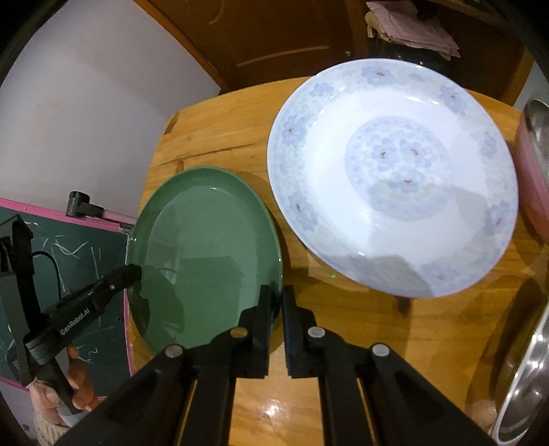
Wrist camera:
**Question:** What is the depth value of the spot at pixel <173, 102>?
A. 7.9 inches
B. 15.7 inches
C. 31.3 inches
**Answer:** C

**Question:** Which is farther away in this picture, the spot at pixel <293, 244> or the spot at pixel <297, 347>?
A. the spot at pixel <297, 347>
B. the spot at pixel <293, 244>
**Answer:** B

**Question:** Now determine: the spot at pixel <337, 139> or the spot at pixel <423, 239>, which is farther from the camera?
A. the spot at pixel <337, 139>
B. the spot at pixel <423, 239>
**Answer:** A

